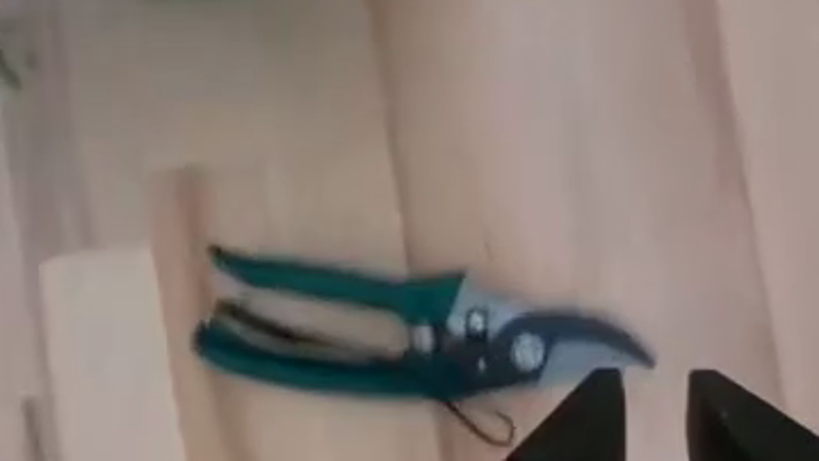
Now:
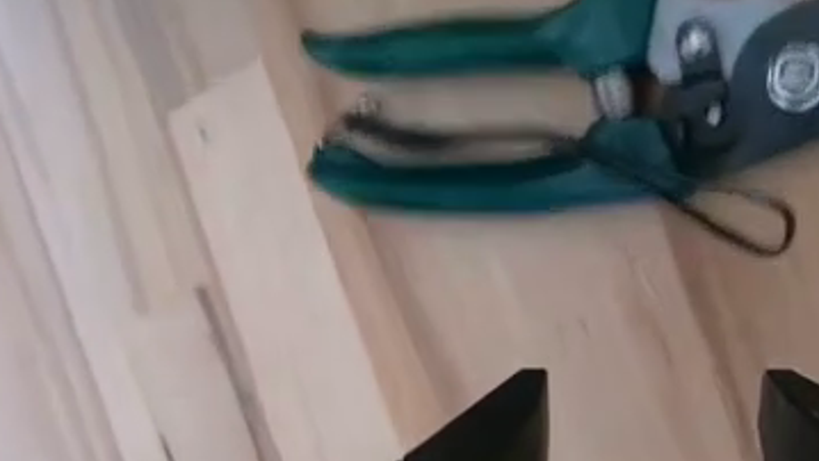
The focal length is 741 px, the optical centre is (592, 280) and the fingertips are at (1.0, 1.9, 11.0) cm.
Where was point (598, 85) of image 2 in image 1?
[415, 329]
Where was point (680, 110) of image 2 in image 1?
[460, 355]
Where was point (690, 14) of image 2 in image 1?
[476, 303]
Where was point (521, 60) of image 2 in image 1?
[371, 304]
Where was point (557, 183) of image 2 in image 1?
[374, 382]
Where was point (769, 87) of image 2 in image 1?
[512, 354]
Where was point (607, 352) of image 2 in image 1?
out of view
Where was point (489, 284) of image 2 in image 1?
[307, 436]
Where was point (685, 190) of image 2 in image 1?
[454, 400]
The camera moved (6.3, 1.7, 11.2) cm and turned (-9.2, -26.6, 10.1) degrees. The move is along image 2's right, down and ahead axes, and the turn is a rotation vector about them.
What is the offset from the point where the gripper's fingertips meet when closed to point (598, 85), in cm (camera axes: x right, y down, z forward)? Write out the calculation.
Match in image 1: (415, 329)
Lens distortion: small
Without the rotation = (415, 329) rotated by (9.2, 26.6, -10.1) degrees = (765, 208)
Shift in x = 765 - 598 = 167 px
Pixels from centre = 765 - 592 = 173 px
Depth = (focal length · move right - pixels from centre · move ahead) / shift = (741 · 6.3 - 173 · 11.2) / 167 = (4668.3 - 1937.6) / 167 = 2730.7 / 167 = 16.4 cm
Right of the camera = (x - centre x) · depth / focal length = (598 - 592) · 16.4 / 741 = 0.1 cm
Down from the camera = (y - centre y) · depth / focal length = (85 - 280) · 16.4 / 741 = -4.3 cm
From the fingertips = (right, down, depth) - fingertips = (0.1, -4.3, 16.4) - (1.0, 1.9, 11.0) = (-0.9, -6.2, 5.4) cm
Between the fingers? no
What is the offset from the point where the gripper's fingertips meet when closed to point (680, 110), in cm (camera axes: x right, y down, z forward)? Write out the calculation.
Match in image 1: (460, 355)
Lens distortion: small
Without the rotation = (460, 355) rotated by (9.2, 26.6, -10.1) degrees = (815, 226)
Shift in x = 815 - 680 = 135 px
Pixels from centre = 815 - 592 = 223 px
Depth = (focal length · move right - pixels from centre · move ahead) / shift = (741 · 6.3 - 223 · 11.2) / 135 = (4668.3 - 2497.6) / 135 = 2170.7 / 135 = 16.1 cm
Right of the camera = (x - centre x) · depth / focal length = (680 - 592) · 16.1 / 741 = 1.9 cm
Down from the camera = (y - centre y) · depth / focal length = (110 - 280) · 16.1 / 741 = -3.7 cm
From the fingertips = (right, down, depth) - fingertips = (1.9, -3.7, 16.1) - (1.0, 1.9, 11.0) = (0.9, -5.6, 5.1) cm
Between the fingers? no
